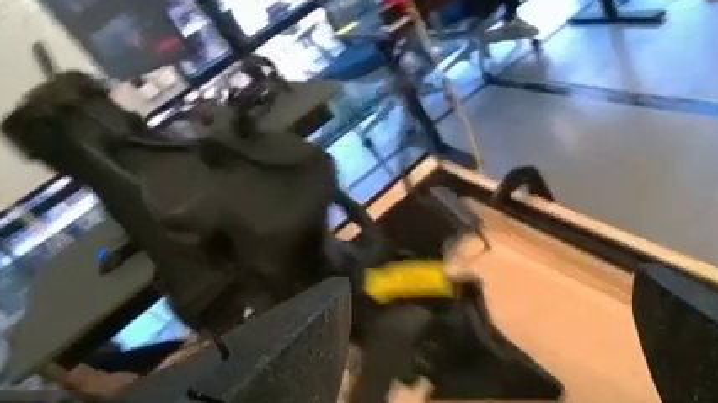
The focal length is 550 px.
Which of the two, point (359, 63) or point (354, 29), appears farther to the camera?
point (359, 63)

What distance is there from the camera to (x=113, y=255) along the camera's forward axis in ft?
4.097

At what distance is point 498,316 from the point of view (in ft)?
1.685

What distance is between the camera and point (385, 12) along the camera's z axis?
8.197 ft

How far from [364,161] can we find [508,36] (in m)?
1.298

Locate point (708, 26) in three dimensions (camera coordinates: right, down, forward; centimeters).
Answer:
(179.7, -90.7, 257.4)

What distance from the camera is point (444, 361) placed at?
30.3cm

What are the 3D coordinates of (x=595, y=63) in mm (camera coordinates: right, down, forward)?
(1344, -787, 2947)

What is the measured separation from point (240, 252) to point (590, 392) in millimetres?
276

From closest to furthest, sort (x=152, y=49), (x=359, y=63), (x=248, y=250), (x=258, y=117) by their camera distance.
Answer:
(x=248, y=250) → (x=152, y=49) → (x=258, y=117) → (x=359, y=63)

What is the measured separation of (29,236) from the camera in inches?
116.40

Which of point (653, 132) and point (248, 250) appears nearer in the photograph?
point (248, 250)

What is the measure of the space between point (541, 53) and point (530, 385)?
3524mm

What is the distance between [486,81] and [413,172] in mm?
2851

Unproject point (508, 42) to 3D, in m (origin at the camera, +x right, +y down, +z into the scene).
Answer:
(1.038, -1.100, 3.688)

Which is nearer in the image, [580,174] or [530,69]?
[580,174]

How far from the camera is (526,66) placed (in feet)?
11.288

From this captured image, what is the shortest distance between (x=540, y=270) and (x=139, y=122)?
379mm

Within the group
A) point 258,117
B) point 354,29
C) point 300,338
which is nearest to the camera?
point 300,338

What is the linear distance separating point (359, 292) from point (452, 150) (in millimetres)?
2796

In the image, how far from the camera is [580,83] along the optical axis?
9.349ft

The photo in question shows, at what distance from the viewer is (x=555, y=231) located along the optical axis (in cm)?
61.6

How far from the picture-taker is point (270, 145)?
1.019ft
